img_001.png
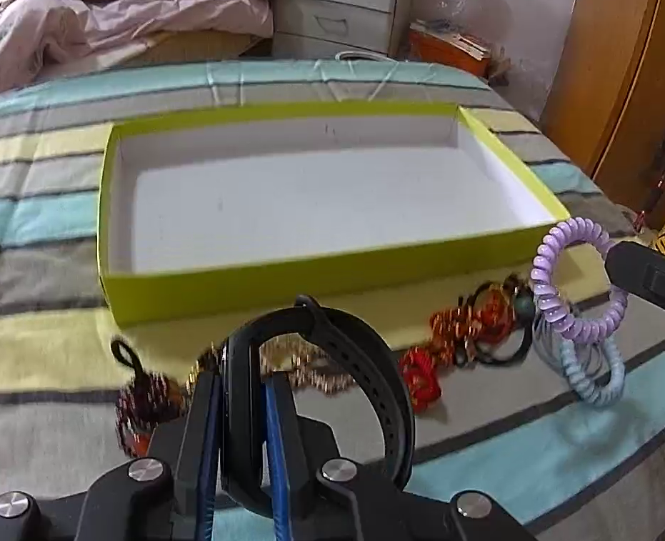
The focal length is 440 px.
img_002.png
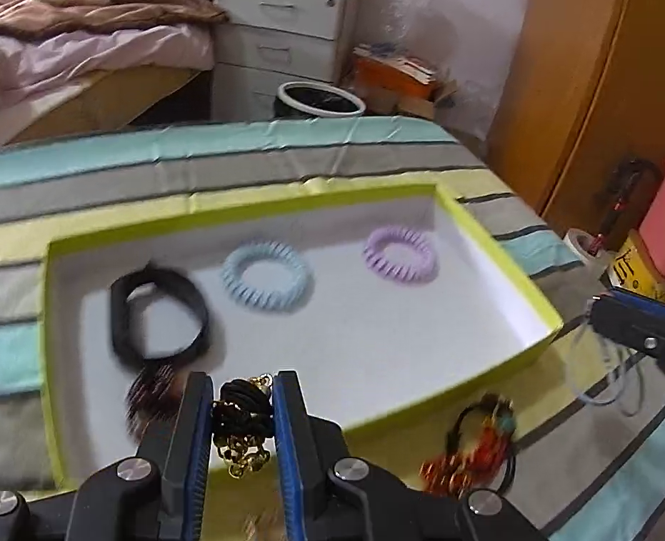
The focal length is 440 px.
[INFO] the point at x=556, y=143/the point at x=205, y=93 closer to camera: the point at x=556, y=143
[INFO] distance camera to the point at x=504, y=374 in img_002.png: 239 millimetres
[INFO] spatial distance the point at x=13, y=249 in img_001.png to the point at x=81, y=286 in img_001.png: 59 millimetres
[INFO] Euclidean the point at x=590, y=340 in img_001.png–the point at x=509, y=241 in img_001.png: 102 millimetres
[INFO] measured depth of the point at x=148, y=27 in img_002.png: 941 millimetres
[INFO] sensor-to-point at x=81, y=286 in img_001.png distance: 198 millimetres
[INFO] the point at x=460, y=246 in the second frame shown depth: 320 millimetres
